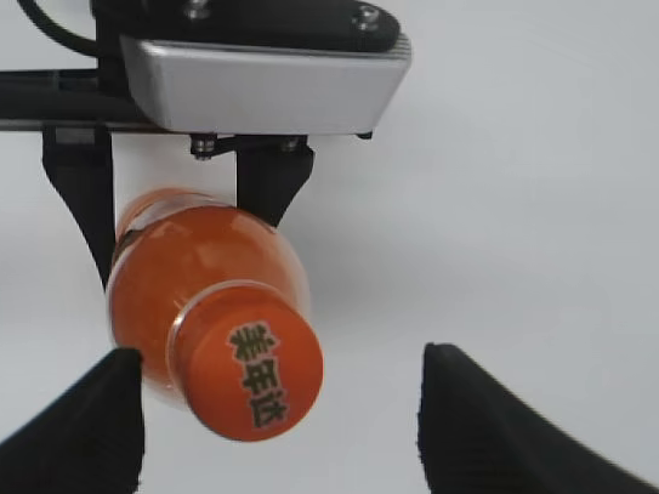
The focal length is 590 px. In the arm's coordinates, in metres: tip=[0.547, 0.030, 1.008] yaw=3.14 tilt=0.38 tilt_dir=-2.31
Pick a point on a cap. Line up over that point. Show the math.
Cap: pixel (256, 378)
Where the gripper would land: (287, 393)
Gap right in the picture ≈ -0.007 m
Gap up in the picture ≈ 0.005 m
Picture right, in the arm's axes = (cos(yaw), sin(yaw)) = (cos(3.14), sin(3.14)) = (-1.000, 0.002)
Picture up, in the arm's axes = (-sin(yaw), cos(yaw)) = (-0.002, -1.000)
Move = gap right × picture right + gap up × picture up = -0.007 × (-1.000, 0.002) + 0.005 × (-0.002, -1.000) = (0.007, -0.005) m
Target = tip + move = (0.547, 0.030) + (0.007, -0.005) = (0.554, 0.025) m
Distance to move = √(0.007² + (-0.005)²) = 0.009 m
Lined up before the move (within 0.02 m)? 0.009 < 0.02, so yes
